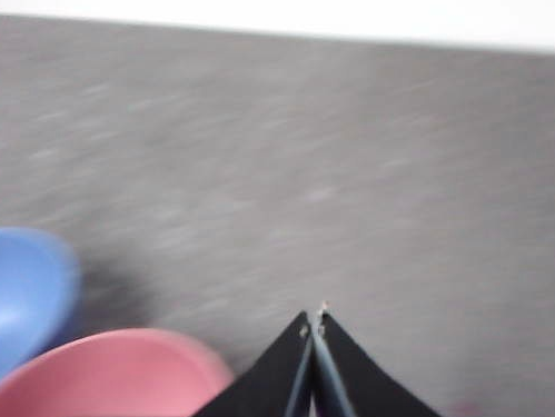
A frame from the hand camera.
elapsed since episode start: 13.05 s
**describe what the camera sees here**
A blurry view of a grey surface with a blue rounded item and a pink rounded item at lower left, dark gripper fingers at the bottom and a white strip along the top.

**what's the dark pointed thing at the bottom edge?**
the gripper's fingers

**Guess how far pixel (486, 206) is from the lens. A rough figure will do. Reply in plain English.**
0.46 meters or so.

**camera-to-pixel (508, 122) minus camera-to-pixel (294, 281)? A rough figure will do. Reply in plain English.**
Estimated 0.14 meters.

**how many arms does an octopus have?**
eight

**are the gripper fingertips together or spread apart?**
The fingertips are together.

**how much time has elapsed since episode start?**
13.05 s

